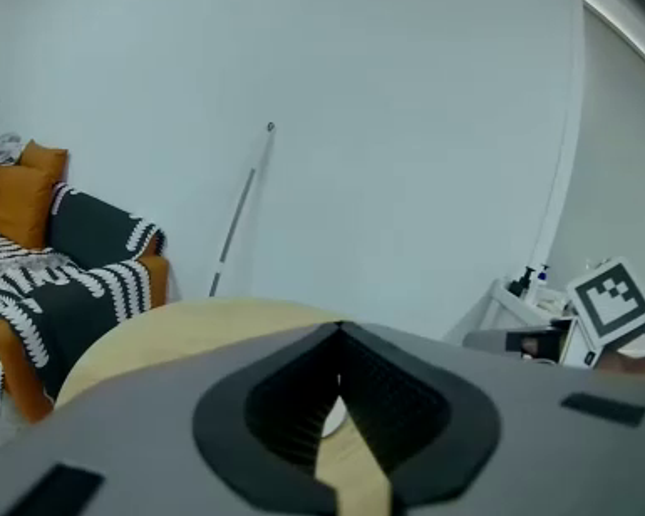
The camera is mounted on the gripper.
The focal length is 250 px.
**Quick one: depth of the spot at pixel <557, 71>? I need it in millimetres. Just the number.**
608

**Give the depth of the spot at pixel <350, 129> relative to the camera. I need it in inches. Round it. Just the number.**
30

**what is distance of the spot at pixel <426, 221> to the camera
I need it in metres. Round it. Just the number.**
0.85

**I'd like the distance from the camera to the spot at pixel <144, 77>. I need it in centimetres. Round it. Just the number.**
75

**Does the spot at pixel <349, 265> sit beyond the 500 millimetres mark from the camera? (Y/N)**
Y.

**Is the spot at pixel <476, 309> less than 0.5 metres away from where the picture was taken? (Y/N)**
N.

